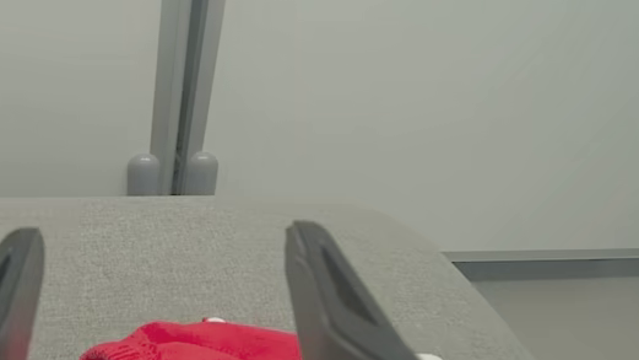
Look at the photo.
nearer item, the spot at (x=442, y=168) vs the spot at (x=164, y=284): the spot at (x=164, y=284)
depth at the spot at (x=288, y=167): 78.9 cm
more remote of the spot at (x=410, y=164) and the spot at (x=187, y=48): the spot at (x=410, y=164)
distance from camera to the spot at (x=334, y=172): 81.5 cm
